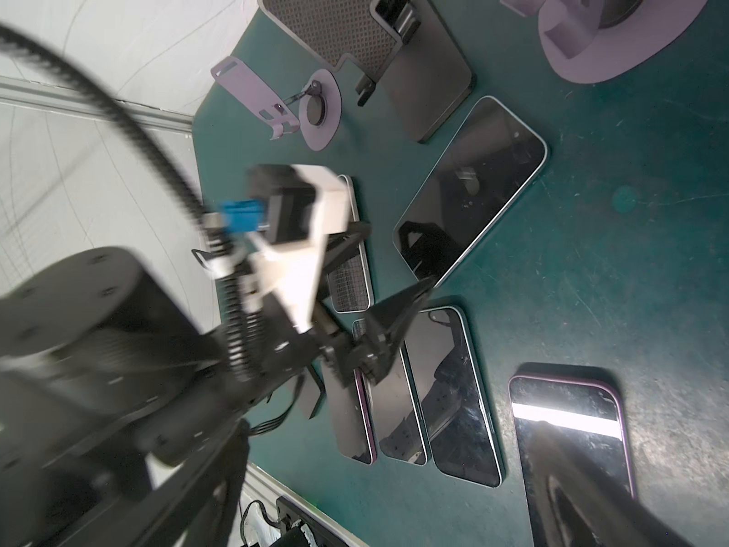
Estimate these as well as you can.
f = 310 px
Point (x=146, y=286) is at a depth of 15 cm.
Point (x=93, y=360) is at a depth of 14 cm.
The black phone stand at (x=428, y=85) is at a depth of 26 cm.
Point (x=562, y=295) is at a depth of 20 cm.
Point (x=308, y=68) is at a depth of 39 cm.
